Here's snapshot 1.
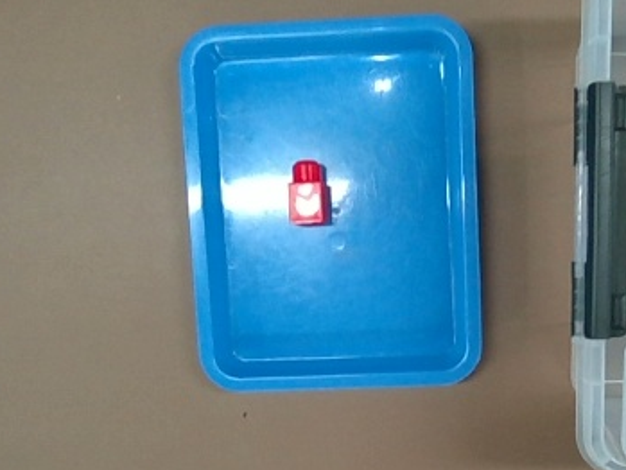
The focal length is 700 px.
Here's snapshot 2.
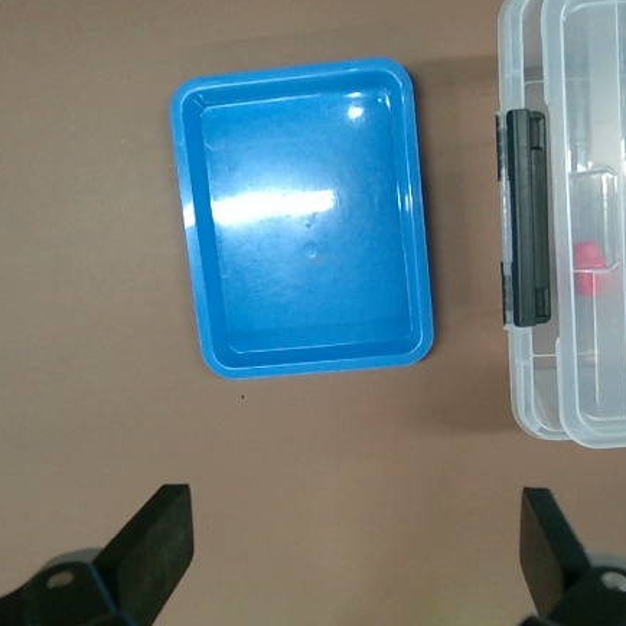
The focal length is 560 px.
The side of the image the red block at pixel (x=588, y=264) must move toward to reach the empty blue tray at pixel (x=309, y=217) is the left.
